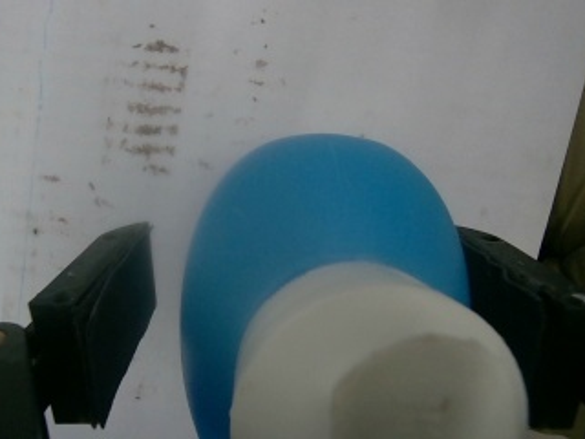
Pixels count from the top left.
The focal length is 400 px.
<question>Quick one: depth of the spot at pixel (46, 24)? Report lengths in centimetres. Round it.</question>
<answer>20 centimeters</answer>
<question>Depth of the spot at pixel (178, 317) from the viewer? Report lengths in centimetres. Round it.</question>
<answer>23 centimeters</answer>
<question>How far apart, point to point, are the spot at pixel (46, 24) and the spot at pixel (532, 191)? Report lengths in centimetres. Round it.</question>
<answer>29 centimeters</answer>
<question>How far back from the lens is the spot at pixel (532, 191)? Report lengths in centimetres. Round it.</question>
<answer>25 centimeters</answer>
<question>What's the distance to the spot at pixel (362, 96) from the camera position? Report lengths in centimetres. Round it.</question>
<answer>23 centimeters</answer>
<question>Could you work out the distance between the spot at pixel (362, 96) and the spot at pixel (156, 165)? Report lengths in centimetres. Round it.</question>
<answer>12 centimeters</answer>
